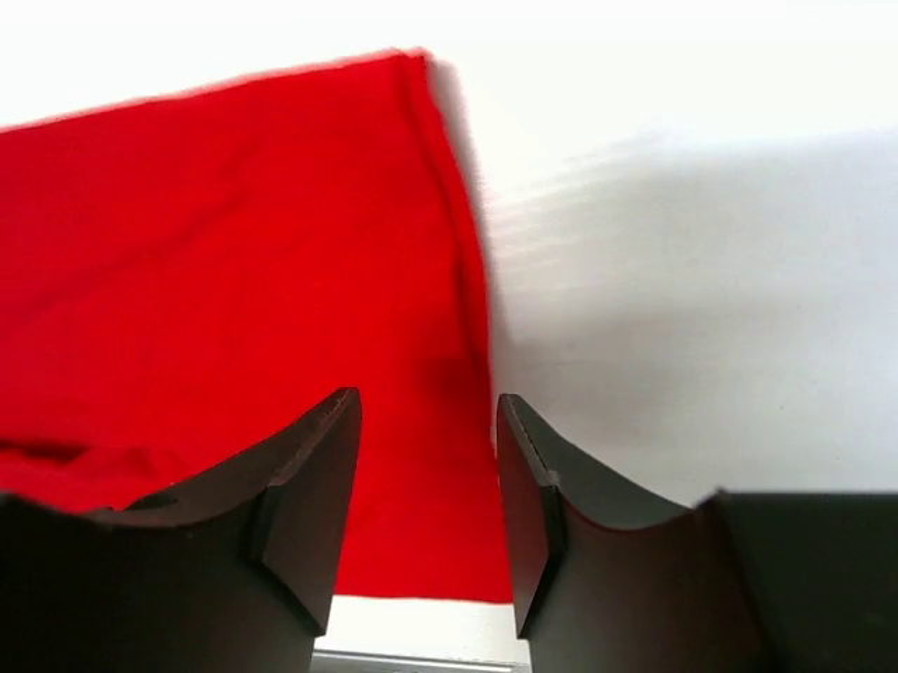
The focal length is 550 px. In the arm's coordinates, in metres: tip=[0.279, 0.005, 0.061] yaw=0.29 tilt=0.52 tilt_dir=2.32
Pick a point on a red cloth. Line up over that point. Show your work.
Red cloth: at (232, 253)
Where the gripper would land: (467, 334)
Error right in the image ≈ -0.090 m
Error up in the image ≈ 0.024 m
Image right, in the arm's axes = (cos(yaw), sin(yaw)) = (cos(0.29), sin(0.29)) = (0.958, 0.286)
Image up, in the arm's axes = (-sin(yaw), cos(yaw)) = (-0.286, 0.958)
Move = error right * image right + error up * image up = -0.090 * (0.958, 0.286) + 0.024 * (-0.286, 0.958) = (-0.093, -0.003) m
Goal = tip + move = (0.279, 0.005) + (-0.093, -0.003) = (0.186, 0.002) m
Length of the move = sqrt((-0.093)^2 + (-0.003)^2) = 0.093 m
Already lined up (within 0.02 m)? 0.093 >= 0.02, so no
